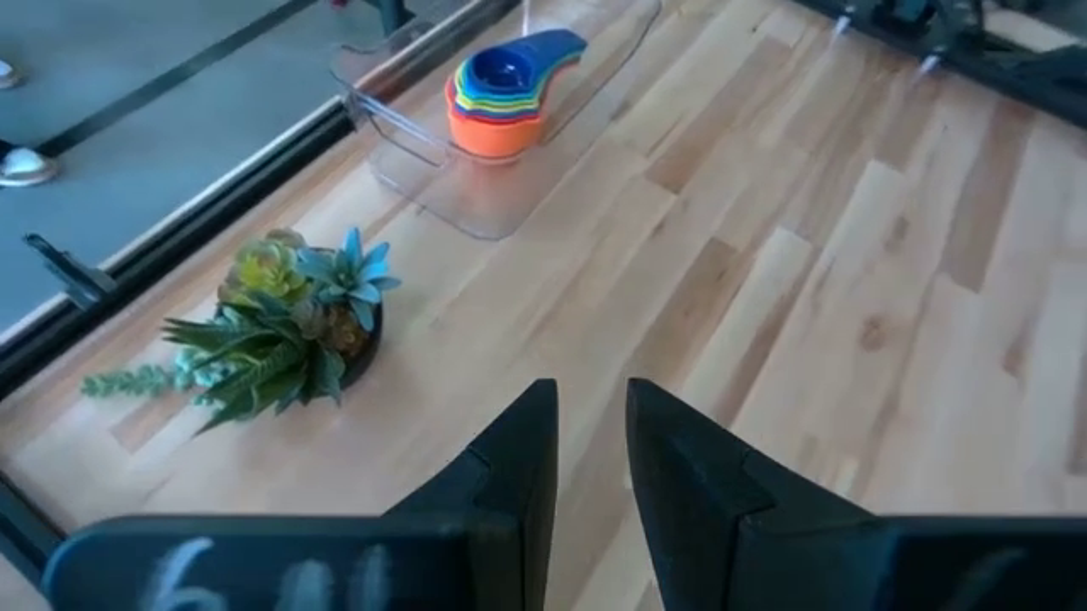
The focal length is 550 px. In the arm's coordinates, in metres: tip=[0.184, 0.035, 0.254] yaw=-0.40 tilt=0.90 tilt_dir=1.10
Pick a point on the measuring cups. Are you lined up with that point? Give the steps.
Measuring cups: at (496, 102)
Spot straight below the gripper: (523, 569)
Error right in the picture ~ -0.035 m
Error up in the picture ~ 0.327 m
Picture right, in the arm's axes = (cos(yaw), sin(yaw)) = (cos(-0.40), sin(-0.40)) = (0.921, -0.389)
Picture up, in the arm's axes = (-sin(yaw), cos(yaw)) = (0.389, 0.921)
Move = error right * picture right + error up * picture up = -0.035 * (0.921, -0.389) + 0.327 * (0.389, 0.921) = (0.095, 0.315) m
Goal = tip + move = (0.184, 0.035) + (0.095, 0.315) = (0.279, 0.350) m
Length of the move = sqrt(0.095**2 + 0.315**2) = 0.329 m
Lined up (within 0.02 m)? 0.329 >= 0.02, so no
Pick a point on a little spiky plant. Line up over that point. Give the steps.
Little spiky plant: at (281, 331)
Spot straight below the gripper: (523, 569)
Error right in the picture ~ -0.137 m
Error up in the picture ~ 0.100 m
Picture right, in the arm's axes = (cos(yaw), sin(yaw)) = (cos(-0.40), sin(-0.40)) = (0.921, -0.389)
Picture up, in the arm's axes = (-sin(yaw), cos(yaw)) = (0.389, 0.921)
Move = error right * picture right + error up * picture up = -0.137 * (0.921, -0.389) + 0.100 * (0.389, 0.921) = (-0.087, 0.145) m
Goal = tip + move = (0.184, 0.035) + (-0.087, 0.145) = (0.097, 0.180) m
Length of the move = sqrt((-0.087)**2 + 0.145**2) = 0.169 m
Lined up already (within 0.02 m)? 0.169 >= 0.02, so no
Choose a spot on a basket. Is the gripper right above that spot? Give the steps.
Basket: at (461, 209)
Spot straight below the gripper: (523, 569)
Error right in the picture ~ -0.061 m
Error up in the picture ~ 0.277 m
Picture right, in the arm's axes = (cos(yaw), sin(yaw)) = (cos(-0.40), sin(-0.40)) = (0.921, -0.389)
Picture up, in the arm's axes = (-sin(yaw), cos(yaw)) = (0.389, 0.921)
Move = error right * picture right + error up * picture up = -0.061 * (0.921, -0.389) + 0.277 * (0.389, 0.921) = (0.052, 0.279) m
Goal = tip + move = (0.184, 0.035) + (0.052, 0.279) = (0.236, 0.314) m
Length of the move = sqrt(0.052**2 + 0.279**2) = 0.284 m
Lined up (within 0.02 m)? 0.284 >= 0.02, so no
